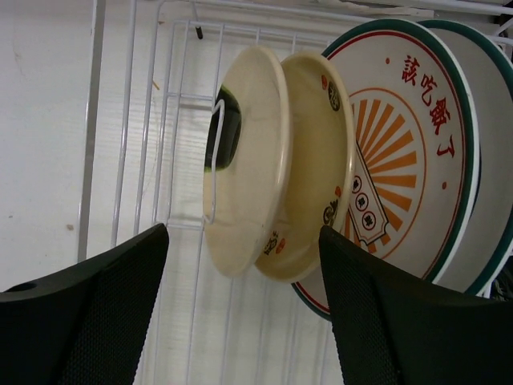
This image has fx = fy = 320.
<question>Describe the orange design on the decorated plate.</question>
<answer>Rays fanning out like a sunburst</answer>
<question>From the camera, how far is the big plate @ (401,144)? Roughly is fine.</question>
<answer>approx. 167 mm</answer>
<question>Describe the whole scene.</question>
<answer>Several dishes stand upright in a white wire rack, seen from above. Two cream-colored dishes are in the middle, and larger white plates with dark green rims are on the right. Two dark gripper fingers reach in from the bottom of the view.</answer>
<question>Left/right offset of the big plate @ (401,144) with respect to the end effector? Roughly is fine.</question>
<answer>right 83 mm</answer>
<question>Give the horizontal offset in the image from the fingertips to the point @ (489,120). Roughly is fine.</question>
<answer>right 102 mm</answer>
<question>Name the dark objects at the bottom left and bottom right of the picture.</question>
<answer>Gripper fingers</answer>
